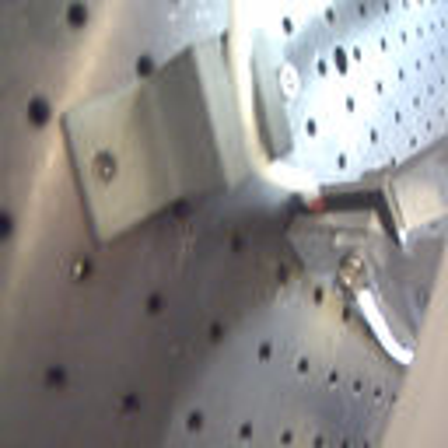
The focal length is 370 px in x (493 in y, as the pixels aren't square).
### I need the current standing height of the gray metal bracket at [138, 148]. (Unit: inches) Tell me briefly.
It's 1.1 inches tall.

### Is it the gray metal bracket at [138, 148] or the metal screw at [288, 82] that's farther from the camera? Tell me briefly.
I'd go with the metal screw.

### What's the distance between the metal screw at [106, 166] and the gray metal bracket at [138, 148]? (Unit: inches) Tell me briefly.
Estimated: 0.4 inches.

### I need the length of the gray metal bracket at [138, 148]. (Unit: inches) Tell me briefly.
Best guess, 1.7 inches.

